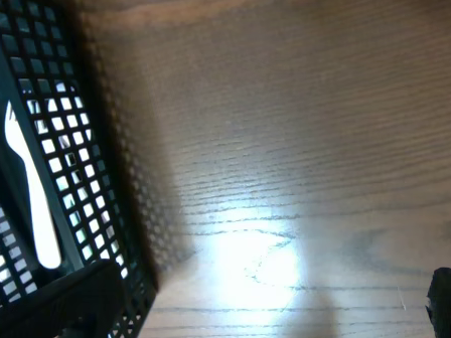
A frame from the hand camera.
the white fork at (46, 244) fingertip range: 28.3 centimeters
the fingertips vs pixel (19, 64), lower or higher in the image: lower
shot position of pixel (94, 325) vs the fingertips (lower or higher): lower
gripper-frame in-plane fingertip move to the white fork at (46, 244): 20.4 centimeters to the left, then 11.1 centimeters down
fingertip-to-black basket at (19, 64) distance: 19.8 centimeters
